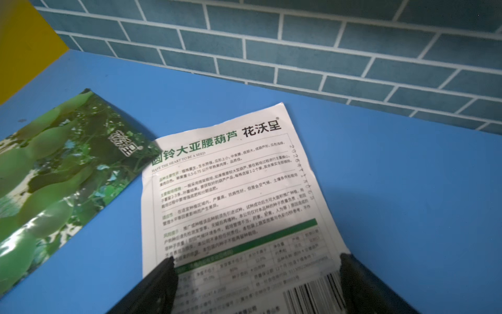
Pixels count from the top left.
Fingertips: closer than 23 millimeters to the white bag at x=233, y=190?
Nope.
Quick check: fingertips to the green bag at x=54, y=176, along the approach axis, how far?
The green bag at x=54, y=176 is 41 millimeters ahead.
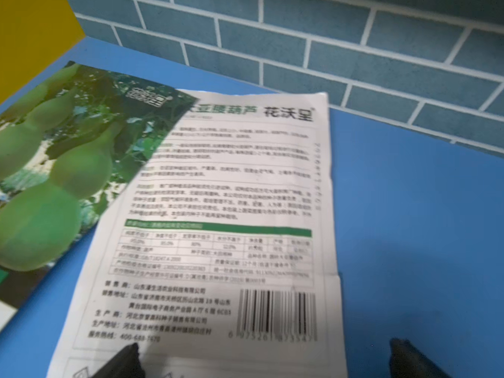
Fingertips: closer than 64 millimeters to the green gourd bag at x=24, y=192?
Nope.
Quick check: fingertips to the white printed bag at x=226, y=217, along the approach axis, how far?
The white printed bag at x=226, y=217 is 49 millimeters ahead.
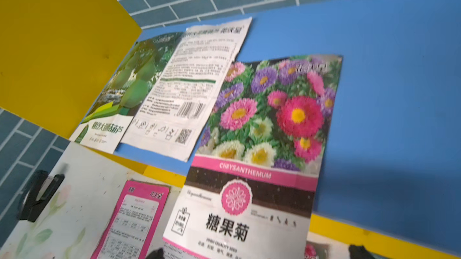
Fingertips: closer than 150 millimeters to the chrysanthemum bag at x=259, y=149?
Yep.
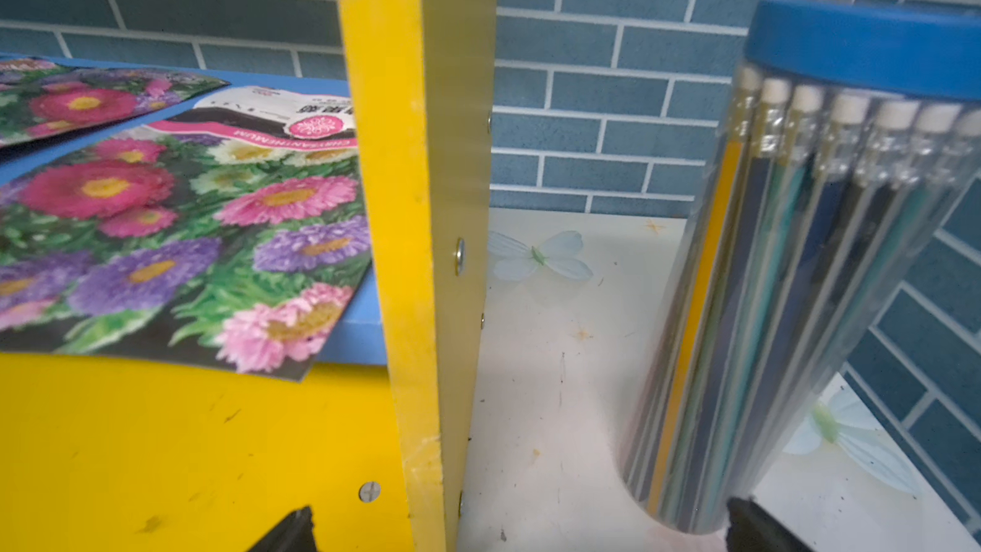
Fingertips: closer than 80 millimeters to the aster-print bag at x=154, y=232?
Nope.
